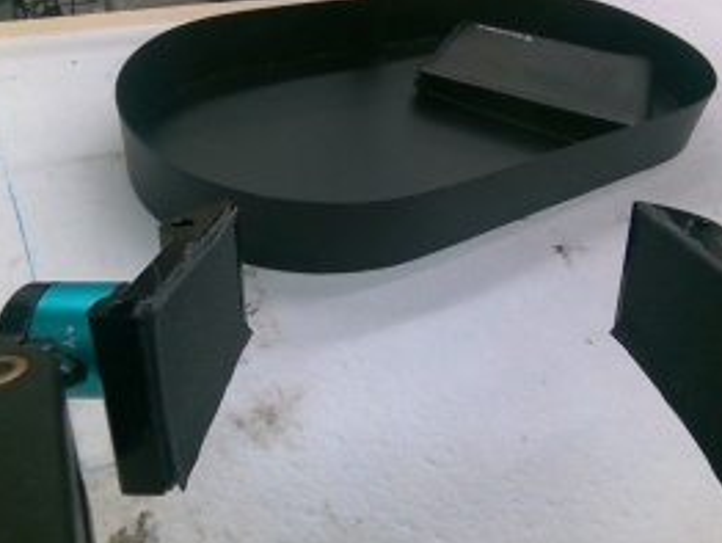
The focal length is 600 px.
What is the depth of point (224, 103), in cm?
28.0
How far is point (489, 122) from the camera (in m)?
0.30
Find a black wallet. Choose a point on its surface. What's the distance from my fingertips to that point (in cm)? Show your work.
Where the fingertips would meet: pixel (431, 277), depth ≈ 11.4 cm
Black wallet: pixel (569, 92), depth ≈ 30.3 cm
Ahead = object depth - fingertip depth = 30.3 - 11.4 = 18.9 cm
Right of the fingertips ≈ 8.6 cm
Down from the fingertips ≈ -8.1 cm
Straight-line distance = √(ahead² + right² + down²) = √(18.9² + 8.6² + (-8.1)²) = 22.3 cm
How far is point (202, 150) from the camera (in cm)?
24.9
